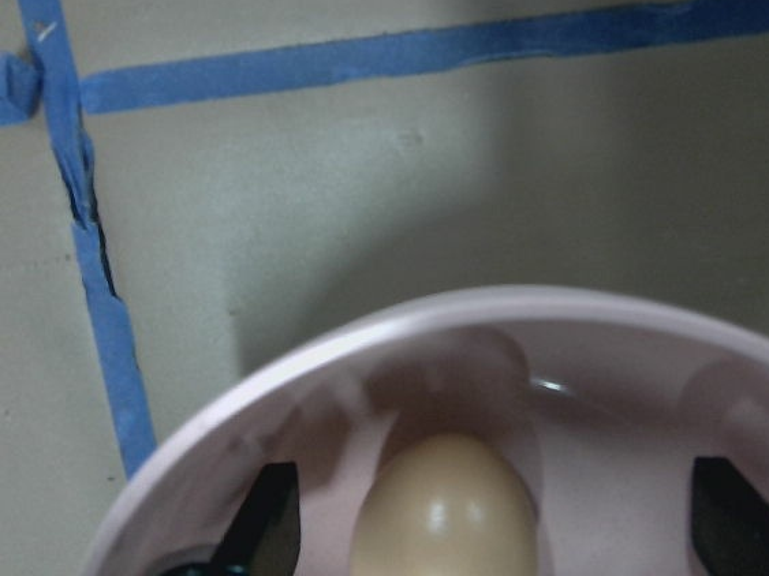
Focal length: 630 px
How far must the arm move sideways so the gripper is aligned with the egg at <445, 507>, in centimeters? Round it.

1 to the left

